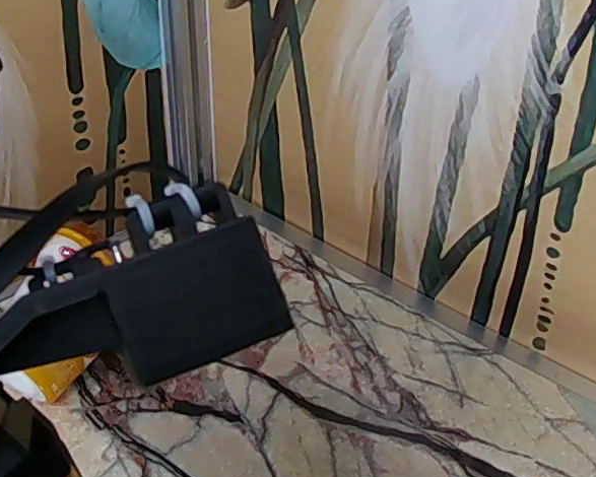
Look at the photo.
Question: Depth comparison between pixel (198, 208) and pixel (237, 79): which is farther?
Answer: pixel (237, 79)

Question: Depth comparison between pixel (166, 105) and pixel (27, 134): which is farther?
Answer: pixel (166, 105)

Question: Depth comparison between pixel (229, 314) and pixel (284, 124): which is farther?
Answer: pixel (284, 124)

